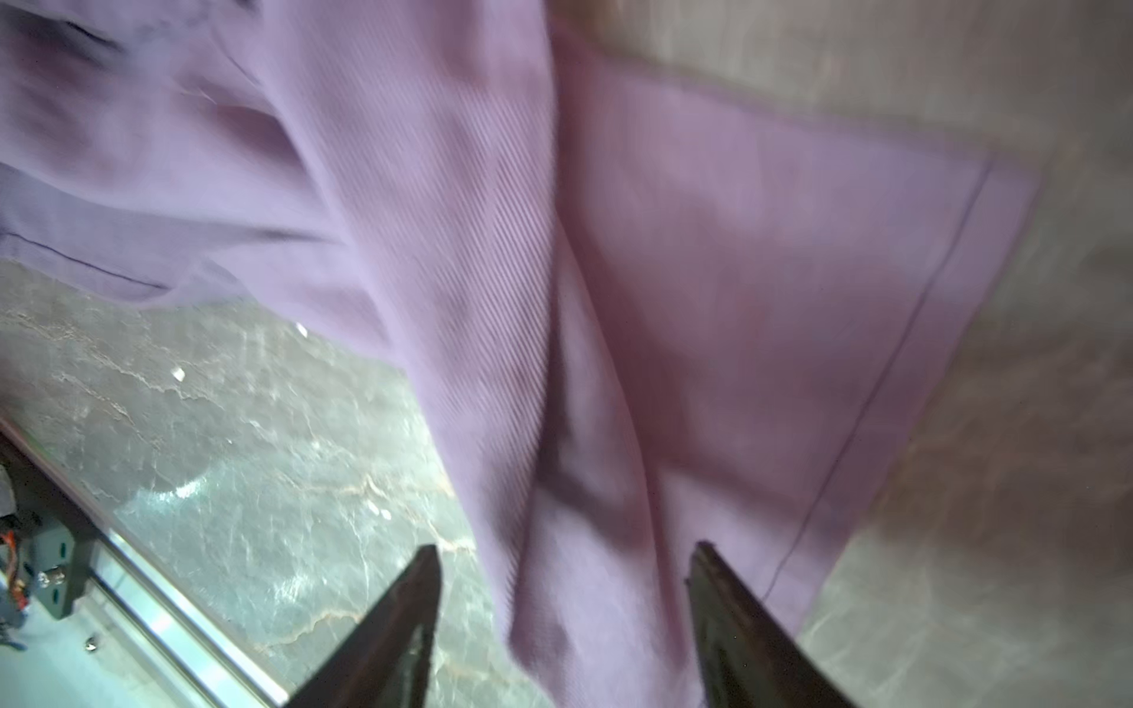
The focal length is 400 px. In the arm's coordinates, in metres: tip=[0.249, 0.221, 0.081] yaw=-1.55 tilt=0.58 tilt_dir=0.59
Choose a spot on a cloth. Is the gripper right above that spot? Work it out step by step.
Cloth: at (667, 286)
Going straight down, the gripper lands at: (615, 491)
Offset right in the image ≈ 0.019 m
Offset up in the image ≈ 0.072 m
Image right, in the arm's axes = (cos(yaw), sin(yaw)) = (cos(-1.55), sin(-1.55)) = (0.021, -1.000)
Image up, in the arm's axes = (-sin(yaw), cos(yaw)) = (1.000, 0.021)
Move = offset right · image right + offset up · image up = 0.019 · (0.021, -1.000) + 0.072 · (1.000, 0.021) = (0.072, -0.017) m
Goal = tip + move = (0.249, 0.221) + (0.072, -0.017) = (0.321, 0.204) m
Distance to move = √(0.072² + (-0.017)²) = 0.074 m
Lined up (within 0.02 m)? 0.074 ≥ 0.02, so no
